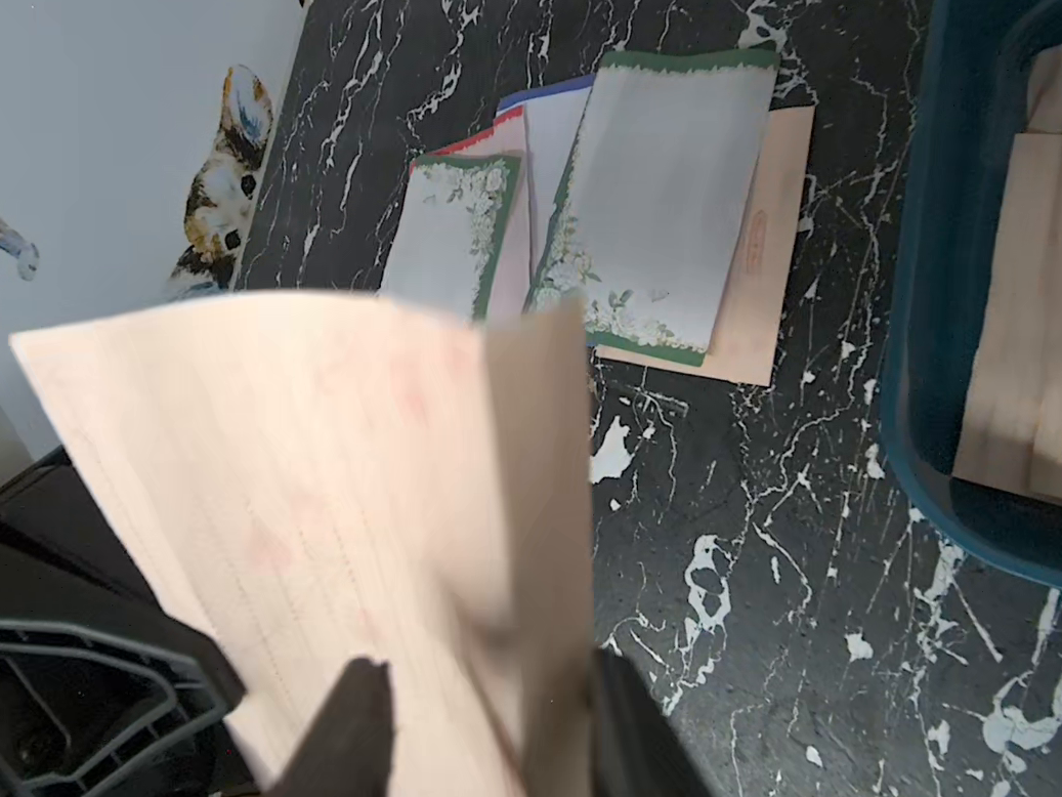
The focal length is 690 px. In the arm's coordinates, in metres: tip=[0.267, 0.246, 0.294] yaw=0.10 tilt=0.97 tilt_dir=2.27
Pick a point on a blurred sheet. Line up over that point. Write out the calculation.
Blurred sheet: pixel (325, 462)
Going straight down, the gripper lands at: (902, 573)
Error right in the picture ≈ -0.018 m
Error up in the picture ≈ 0.028 m
Picture right, in the arm's axes = (cos(yaw), sin(yaw)) = (cos(0.10), sin(0.10)) = (0.995, 0.100)
Picture up, in the arm's axes = (-sin(yaw), cos(yaw)) = (-0.100, 0.995)
Move = error right · picture right + error up · picture up = -0.018 · (0.995, 0.100) + 0.028 · (-0.100, 0.995) = (-0.021, 0.026) m
Target = tip + move = (0.267, 0.246) + (-0.021, 0.026) = (0.246, 0.272) m
Distance to move = √((-0.021)² + 0.026²) = 0.033 m
Lined up before moving (within 0.02 m)? 0.033 ≥ 0.02, so no
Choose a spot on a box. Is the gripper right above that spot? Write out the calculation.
Box: pixel (922, 268)
Going straight down, the gripper lands at: (902, 573)
Error right in the picture ≈ 0.033 m
Error up in the picture ≈ 0.108 m
Picture right, in the arm's axes = (cos(yaw), sin(yaw)) = (cos(0.10), sin(0.10)) = (0.995, 0.100)
Picture up, in the arm's axes = (-sin(yaw), cos(yaw)) = (-0.100, 0.995)
Move = error right · picture right + error up · picture up = 0.033 · (0.995, 0.100) + 0.108 · (-0.100, 0.995) = (0.022, 0.111) m
Target = tip + move = (0.267, 0.246) + (0.022, 0.111) = (0.289, 0.357) m
Distance to move = √(0.022² + 0.111²) = 0.113 m
Lined up (within 0.02 m)? 0.113 ≥ 0.02, so no
